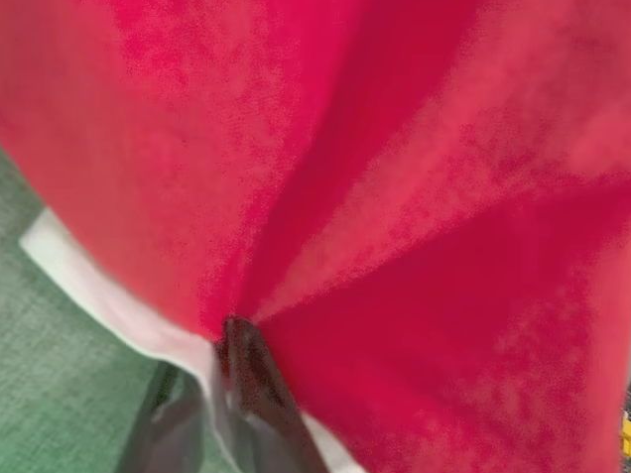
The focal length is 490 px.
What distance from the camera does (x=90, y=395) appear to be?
0.267 feet

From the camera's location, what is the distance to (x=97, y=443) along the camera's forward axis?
0.083 m

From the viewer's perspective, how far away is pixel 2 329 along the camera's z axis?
0.239 ft

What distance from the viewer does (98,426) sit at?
0.083m

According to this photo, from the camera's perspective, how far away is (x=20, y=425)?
0.076m

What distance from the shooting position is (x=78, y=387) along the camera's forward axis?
80 mm

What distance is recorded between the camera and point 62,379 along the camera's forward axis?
0.079m
